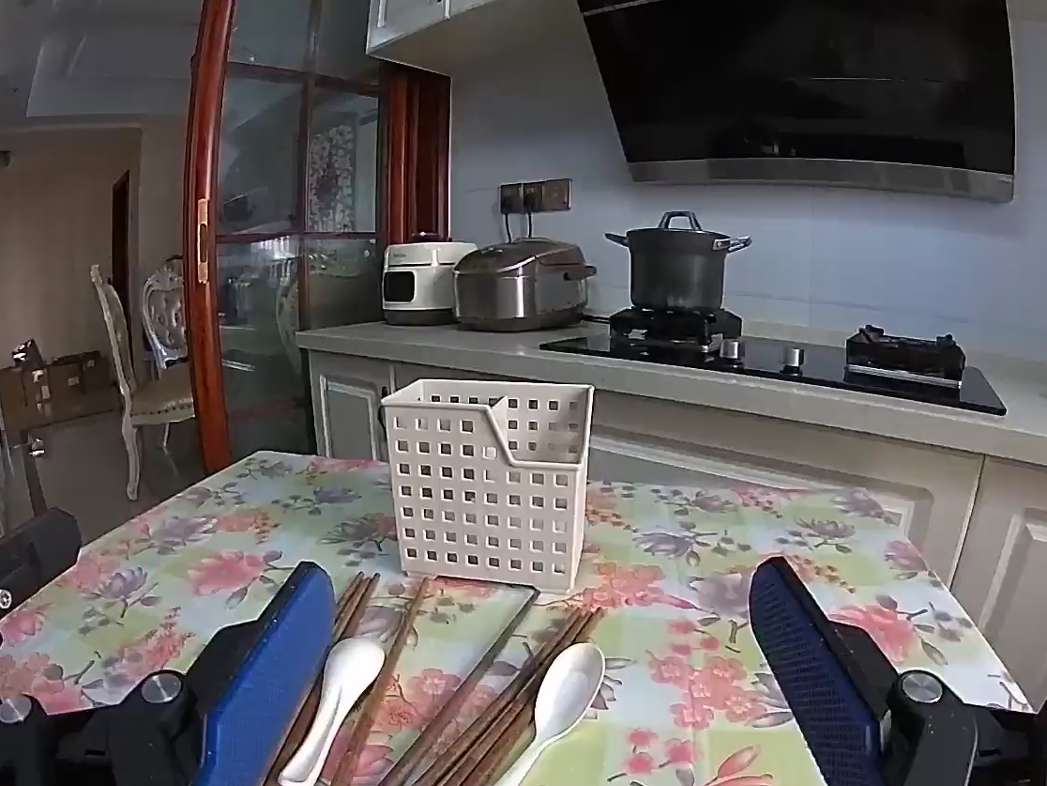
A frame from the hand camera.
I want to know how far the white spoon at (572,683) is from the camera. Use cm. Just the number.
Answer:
31.5
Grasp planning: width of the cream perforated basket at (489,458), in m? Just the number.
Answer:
0.145
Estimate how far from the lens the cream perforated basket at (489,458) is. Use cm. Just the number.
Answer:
41.2
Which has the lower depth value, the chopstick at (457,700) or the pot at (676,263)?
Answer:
chopstick
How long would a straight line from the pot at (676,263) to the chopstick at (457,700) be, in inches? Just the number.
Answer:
35.6
